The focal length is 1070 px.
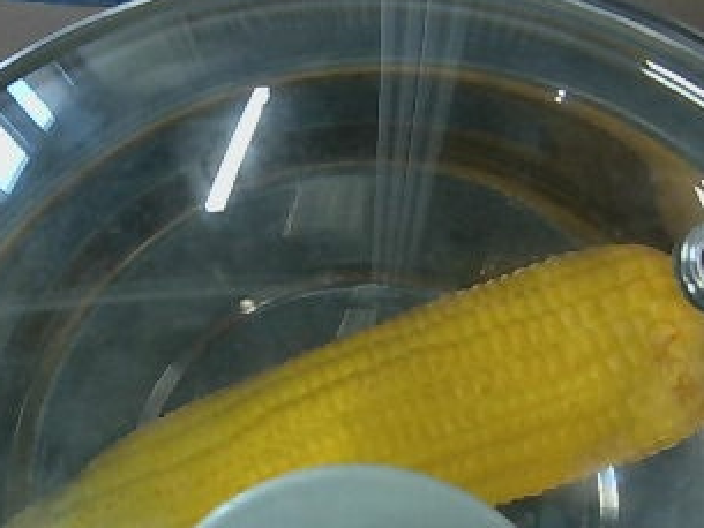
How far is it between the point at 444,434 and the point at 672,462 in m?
0.072

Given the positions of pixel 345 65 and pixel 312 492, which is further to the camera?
pixel 345 65

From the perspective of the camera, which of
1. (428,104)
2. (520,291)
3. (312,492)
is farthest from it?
(520,291)

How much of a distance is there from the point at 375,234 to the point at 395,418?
5.1cm

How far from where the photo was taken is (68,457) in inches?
10.01

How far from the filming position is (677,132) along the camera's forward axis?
0.216m

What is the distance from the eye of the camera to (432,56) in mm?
217

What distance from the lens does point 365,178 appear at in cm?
25.2

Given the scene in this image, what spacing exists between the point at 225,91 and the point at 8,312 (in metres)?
0.067

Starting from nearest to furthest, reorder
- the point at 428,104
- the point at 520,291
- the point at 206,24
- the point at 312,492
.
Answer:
the point at 312,492
the point at 206,24
the point at 428,104
the point at 520,291

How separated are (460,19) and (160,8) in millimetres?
58

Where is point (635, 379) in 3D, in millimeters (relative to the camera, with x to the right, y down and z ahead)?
(63, 26, 241)

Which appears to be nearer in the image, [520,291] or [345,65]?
[345,65]

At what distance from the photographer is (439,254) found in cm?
27.3

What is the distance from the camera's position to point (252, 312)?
0.279m

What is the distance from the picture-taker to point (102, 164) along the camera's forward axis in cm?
22.1

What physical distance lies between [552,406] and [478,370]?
1.8cm

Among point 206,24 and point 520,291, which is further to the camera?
point 520,291

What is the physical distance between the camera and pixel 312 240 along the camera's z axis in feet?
0.880

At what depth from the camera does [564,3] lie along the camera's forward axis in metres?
0.204

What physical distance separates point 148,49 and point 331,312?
10.0cm

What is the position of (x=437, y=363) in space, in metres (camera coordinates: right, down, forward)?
(0.019, 0.023, 0.243)

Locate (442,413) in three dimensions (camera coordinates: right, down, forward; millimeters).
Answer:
(20, 34, 240)
